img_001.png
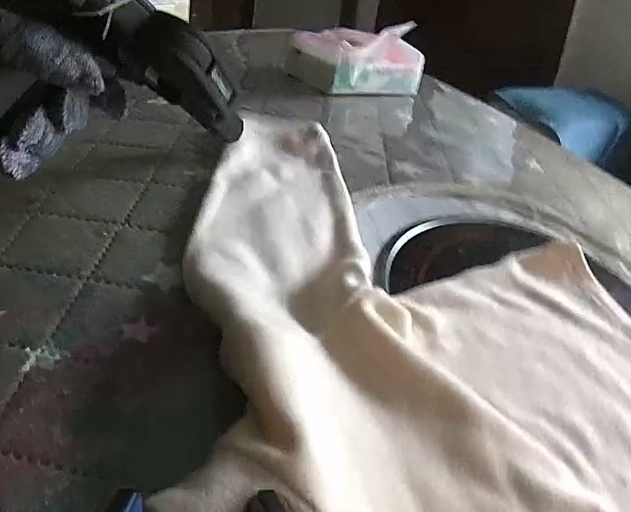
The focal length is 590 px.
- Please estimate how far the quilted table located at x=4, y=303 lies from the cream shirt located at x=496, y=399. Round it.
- I get 23 centimeters.
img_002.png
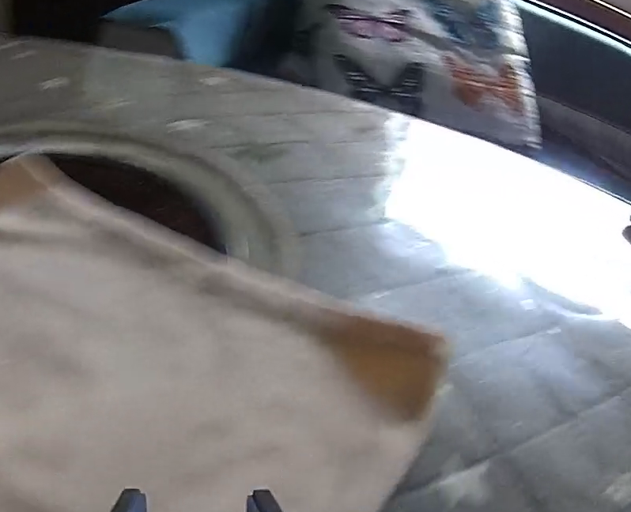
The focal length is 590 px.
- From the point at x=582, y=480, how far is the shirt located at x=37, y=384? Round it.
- About 24 centimeters, straight-line.
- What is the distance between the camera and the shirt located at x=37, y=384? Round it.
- The shirt located at x=37, y=384 sits about 21 centimeters away.
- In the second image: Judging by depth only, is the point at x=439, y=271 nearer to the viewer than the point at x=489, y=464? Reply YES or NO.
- NO
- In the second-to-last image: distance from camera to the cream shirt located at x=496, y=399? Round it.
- Roughly 26 centimeters from the viewpoint.
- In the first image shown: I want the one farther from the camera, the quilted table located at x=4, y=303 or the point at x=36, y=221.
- The point at x=36, y=221 is further away.
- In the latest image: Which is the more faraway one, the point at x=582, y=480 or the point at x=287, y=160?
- The point at x=287, y=160 is the more distant one.
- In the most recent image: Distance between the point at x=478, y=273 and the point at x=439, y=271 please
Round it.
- Somewhere around 3 centimeters.
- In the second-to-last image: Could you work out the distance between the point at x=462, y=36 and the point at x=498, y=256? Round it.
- I'd say 219 centimeters.
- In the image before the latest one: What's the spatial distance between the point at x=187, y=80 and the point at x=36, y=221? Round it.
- Best guess: 12 centimeters.
